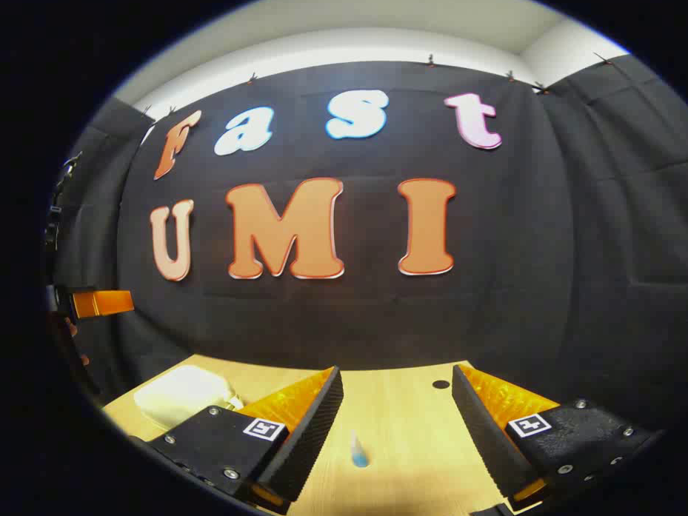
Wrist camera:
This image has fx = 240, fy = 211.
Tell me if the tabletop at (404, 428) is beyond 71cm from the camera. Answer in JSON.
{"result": false}
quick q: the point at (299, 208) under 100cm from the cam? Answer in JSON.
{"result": true}
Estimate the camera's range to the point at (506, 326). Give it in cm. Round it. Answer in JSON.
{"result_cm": 63}
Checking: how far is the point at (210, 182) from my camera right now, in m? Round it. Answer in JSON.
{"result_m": 0.66}
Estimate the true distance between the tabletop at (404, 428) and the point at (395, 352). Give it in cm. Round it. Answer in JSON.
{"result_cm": 32}
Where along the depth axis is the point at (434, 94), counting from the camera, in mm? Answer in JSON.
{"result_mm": 555}
